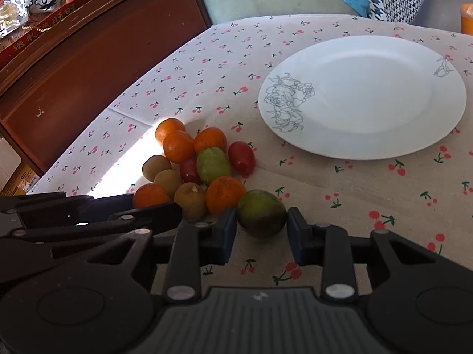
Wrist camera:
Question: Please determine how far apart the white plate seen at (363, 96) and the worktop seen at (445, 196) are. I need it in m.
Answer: It's about 0.125 m.

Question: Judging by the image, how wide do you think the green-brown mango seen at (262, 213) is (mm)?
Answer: Something like 32 mm.

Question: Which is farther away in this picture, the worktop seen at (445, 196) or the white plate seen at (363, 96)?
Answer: The white plate is more distant.

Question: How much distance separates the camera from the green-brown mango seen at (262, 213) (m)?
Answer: It's roughly 0.152 m from the lens.

